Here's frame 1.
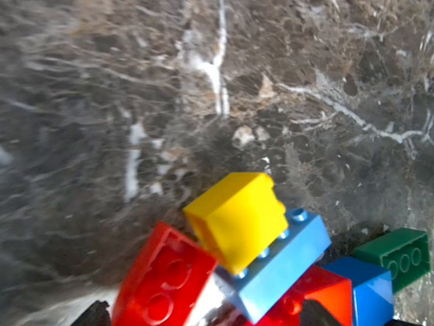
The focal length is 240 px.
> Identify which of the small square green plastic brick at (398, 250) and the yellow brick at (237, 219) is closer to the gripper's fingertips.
yellow brick
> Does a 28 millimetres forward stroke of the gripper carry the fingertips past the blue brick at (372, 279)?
No.
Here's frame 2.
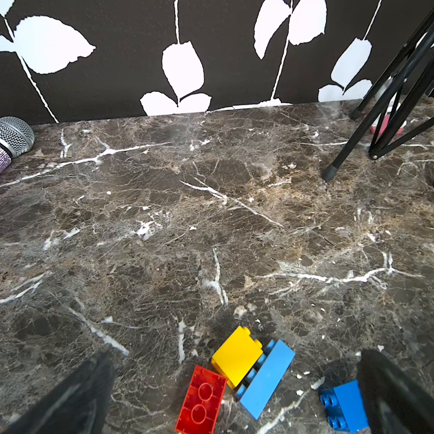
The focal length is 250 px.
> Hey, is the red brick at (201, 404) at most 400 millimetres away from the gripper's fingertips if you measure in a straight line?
Yes.
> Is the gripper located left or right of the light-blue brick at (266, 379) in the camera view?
left
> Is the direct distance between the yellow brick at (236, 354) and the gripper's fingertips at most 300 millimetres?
Yes.
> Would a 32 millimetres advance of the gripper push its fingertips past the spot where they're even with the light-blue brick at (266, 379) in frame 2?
No.
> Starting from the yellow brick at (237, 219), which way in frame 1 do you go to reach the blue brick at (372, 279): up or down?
down
